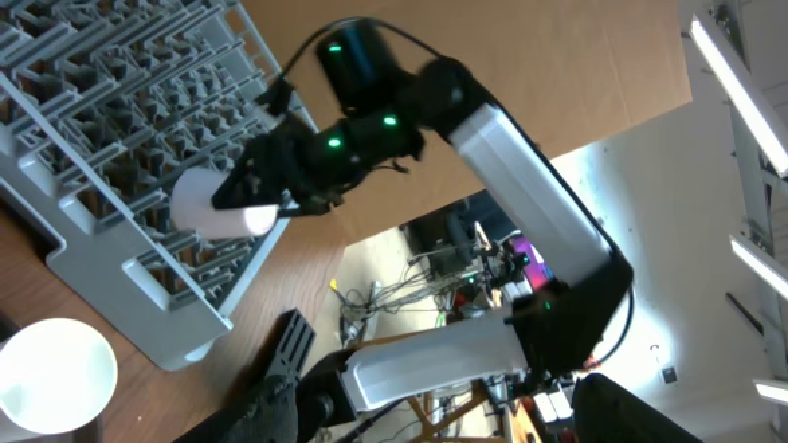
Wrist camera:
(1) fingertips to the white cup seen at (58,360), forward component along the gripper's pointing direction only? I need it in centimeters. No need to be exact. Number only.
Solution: 16
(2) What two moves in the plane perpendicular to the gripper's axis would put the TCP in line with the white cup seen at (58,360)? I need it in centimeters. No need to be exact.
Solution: left 26 / down 13
